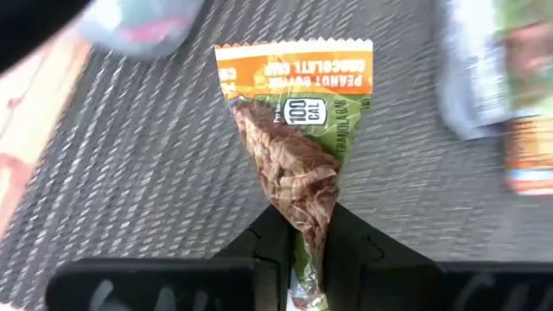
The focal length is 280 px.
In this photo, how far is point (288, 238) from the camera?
0.072m

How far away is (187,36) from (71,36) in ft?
0.179

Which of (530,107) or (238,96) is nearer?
(238,96)

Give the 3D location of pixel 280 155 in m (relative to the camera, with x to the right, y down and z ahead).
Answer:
(0.001, -0.001, 0.074)

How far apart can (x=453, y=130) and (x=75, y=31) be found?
0.206 meters

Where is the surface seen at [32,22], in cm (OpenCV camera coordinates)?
(-11.3, -6.3, 12.7)

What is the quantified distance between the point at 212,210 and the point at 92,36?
10.2cm

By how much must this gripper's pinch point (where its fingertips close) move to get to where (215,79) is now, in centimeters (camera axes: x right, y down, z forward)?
(-4.2, -5.9, 3.4)

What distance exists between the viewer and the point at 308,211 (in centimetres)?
7.4

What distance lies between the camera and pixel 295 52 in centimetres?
7.6

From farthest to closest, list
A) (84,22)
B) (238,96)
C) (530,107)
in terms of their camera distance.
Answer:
(530,107)
(84,22)
(238,96)

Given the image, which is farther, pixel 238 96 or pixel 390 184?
pixel 390 184

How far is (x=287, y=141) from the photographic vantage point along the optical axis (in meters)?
0.075

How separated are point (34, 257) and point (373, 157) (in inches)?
7.42

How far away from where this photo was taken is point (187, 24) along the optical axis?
0.137 m

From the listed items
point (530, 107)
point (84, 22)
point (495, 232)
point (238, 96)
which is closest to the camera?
point (238, 96)

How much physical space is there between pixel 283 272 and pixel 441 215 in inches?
5.73

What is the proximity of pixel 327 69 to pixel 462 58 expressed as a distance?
11.5 cm

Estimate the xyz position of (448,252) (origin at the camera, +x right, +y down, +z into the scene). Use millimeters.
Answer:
(107, 59, 174)

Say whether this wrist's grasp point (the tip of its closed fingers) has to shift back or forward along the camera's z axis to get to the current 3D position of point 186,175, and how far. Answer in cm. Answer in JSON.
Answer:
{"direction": "forward", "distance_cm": 3.9}

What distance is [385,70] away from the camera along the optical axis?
0.504ft

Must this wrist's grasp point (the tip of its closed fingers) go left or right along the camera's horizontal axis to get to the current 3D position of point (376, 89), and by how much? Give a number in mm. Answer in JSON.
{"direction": "right", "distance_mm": 44}

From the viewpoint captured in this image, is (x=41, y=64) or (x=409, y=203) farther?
(x=409, y=203)

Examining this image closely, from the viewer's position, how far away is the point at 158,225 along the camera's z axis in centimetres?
15.0

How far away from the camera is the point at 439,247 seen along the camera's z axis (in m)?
0.172

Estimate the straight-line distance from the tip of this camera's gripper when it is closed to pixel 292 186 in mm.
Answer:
39

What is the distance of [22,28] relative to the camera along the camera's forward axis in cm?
12.7
